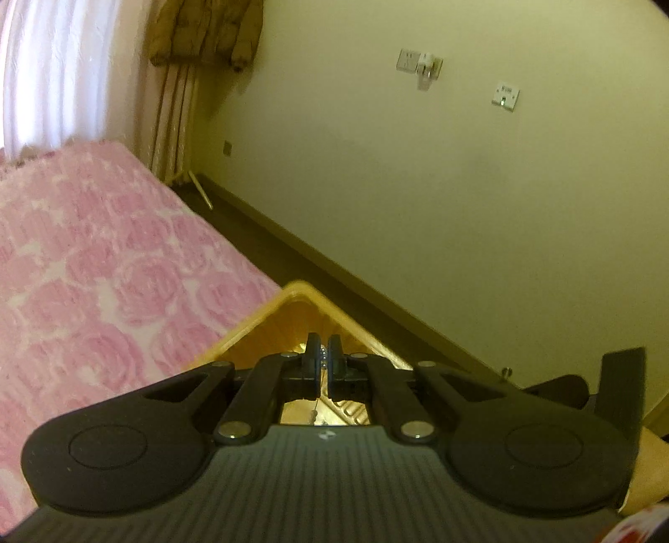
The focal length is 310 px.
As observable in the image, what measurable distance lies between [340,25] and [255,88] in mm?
628

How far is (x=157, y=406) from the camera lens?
6.1cm

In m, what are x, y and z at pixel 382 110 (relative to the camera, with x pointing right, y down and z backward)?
(0.225, -0.619, -1.137)

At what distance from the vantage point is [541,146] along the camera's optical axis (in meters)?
0.811

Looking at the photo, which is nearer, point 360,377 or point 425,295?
point 360,377

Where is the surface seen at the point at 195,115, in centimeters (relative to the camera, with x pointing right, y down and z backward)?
(-83.0, -94.0, -168.4)

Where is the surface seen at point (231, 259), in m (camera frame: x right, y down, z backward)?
(-0.165, -0.008, -0.521)

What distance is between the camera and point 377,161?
1229mm

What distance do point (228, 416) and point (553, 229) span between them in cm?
115.4

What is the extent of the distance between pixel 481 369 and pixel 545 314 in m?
0.376

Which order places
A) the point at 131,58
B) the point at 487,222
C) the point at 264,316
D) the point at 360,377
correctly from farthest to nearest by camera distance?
1. the point at 131,58
2. the point at 487,222
3. the point at 264,316
4. the point at 360,377

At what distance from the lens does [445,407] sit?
68 mm

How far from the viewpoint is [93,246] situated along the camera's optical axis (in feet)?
1.498

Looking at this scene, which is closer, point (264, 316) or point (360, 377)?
point (360, 377)

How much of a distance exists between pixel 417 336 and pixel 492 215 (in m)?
0.635

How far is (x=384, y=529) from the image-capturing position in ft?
0.112

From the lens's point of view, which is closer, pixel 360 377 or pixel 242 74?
pixel 360 377

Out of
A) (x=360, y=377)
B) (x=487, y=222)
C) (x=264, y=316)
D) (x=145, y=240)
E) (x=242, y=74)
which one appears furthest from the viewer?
(x=242, y=74)

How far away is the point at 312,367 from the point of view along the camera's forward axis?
0.101 metres

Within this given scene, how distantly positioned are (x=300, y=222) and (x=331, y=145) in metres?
0.441

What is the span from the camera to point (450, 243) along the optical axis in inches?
44.97

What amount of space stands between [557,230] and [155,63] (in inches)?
76.02

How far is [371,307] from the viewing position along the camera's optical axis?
1451mm
